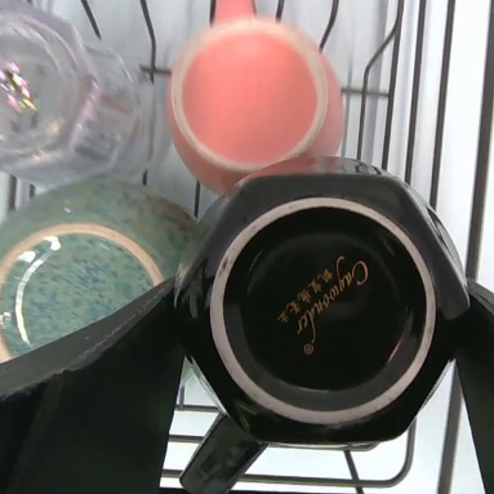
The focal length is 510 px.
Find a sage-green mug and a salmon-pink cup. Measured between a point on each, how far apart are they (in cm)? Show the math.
Sage-green mug: pixel (54, 275), depth ≈ 20.2 cm
Salmon-pink cup: pixel (252, 94), depth ≈ 18.9 cm
Difference in the image plane ≈ 10.7 cm
Depth difference = 20.2 − 18.9 = 1.3 cm
Distance = √(difference in the image plane² + depth difference²) = √(10.7² + 1.3²) = 10.8 cm
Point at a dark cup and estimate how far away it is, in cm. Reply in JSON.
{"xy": [321, 308], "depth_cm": 11.3}
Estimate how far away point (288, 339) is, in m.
0.11
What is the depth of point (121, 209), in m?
0.21
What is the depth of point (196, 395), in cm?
31.2
